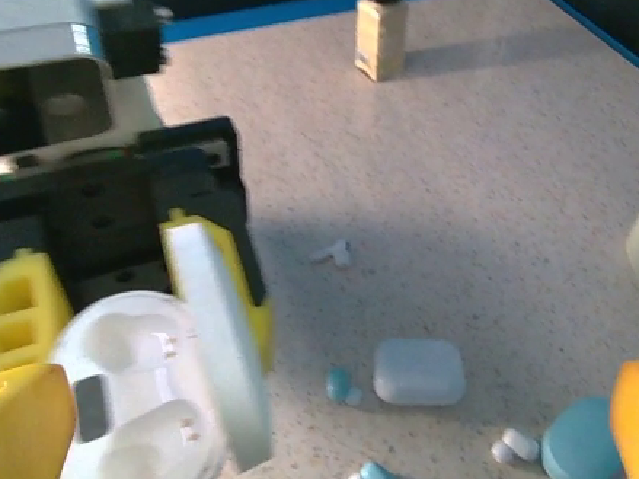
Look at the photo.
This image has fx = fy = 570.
Operator: In photo terms, if a rope tied to the teal pebble case located at (582, 441) is pulled rightwards, does the teal pebble case located at (582, 441) move toward the centre or away from the centre?
Robot: Away from the centre
Operator: Looking at a transparency of this image from its reverse side, is the small white square case located at (419, 371) to the left or right?
Robot: Left
Operator: What sign is the small white square case located at (419, 371)'s horizontal offset from centre if leftward counts as positive, negative or positive?
Robot: Negative
